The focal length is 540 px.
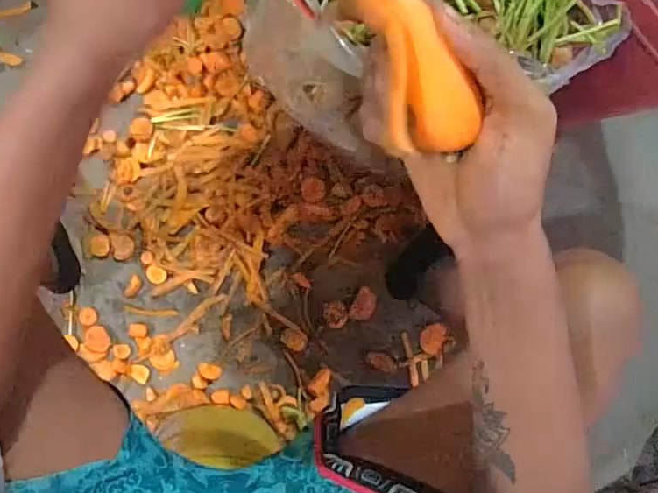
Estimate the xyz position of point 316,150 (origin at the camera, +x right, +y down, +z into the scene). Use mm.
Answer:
(-17, -151, 851)

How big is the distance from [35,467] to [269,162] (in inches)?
23.52

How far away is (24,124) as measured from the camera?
0.21 m

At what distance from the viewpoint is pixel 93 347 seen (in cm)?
77.3

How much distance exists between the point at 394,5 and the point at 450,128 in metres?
0.06

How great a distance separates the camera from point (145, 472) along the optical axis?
40.7 centimetres

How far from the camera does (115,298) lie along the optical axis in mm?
794

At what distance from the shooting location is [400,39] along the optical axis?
22.4cm

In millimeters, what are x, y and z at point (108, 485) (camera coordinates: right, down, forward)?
(-169, 190, 371)

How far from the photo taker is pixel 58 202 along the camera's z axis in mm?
247

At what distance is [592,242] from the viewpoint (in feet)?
3.08

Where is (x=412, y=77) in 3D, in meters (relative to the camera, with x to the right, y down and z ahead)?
(0.039, -0.075, 0.232)

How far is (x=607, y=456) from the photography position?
105.1 cm

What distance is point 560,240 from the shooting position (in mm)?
941
